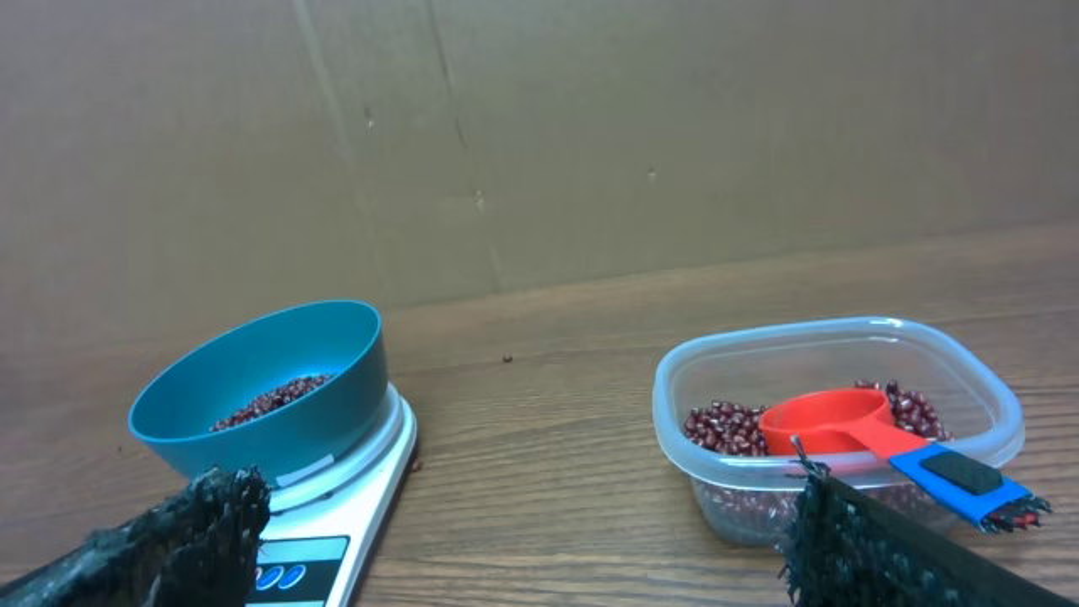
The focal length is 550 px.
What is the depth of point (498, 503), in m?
0.350
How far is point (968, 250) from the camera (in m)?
0.517
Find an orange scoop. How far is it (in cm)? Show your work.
Position in the image: (840, 420)
Edge pixels: (761, 418), (894, 425)
Apparent span = √((894 - 761)² + (425 - 418)²) = 133 px
True span ≈ 6.7 cm
Distance = focal length · true span / apparent span = 550 · 6.7 / 133 = 27.7 cm
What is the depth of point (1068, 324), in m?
0.388
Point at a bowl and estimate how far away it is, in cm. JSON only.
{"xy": [316, 338], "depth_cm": 45.2}
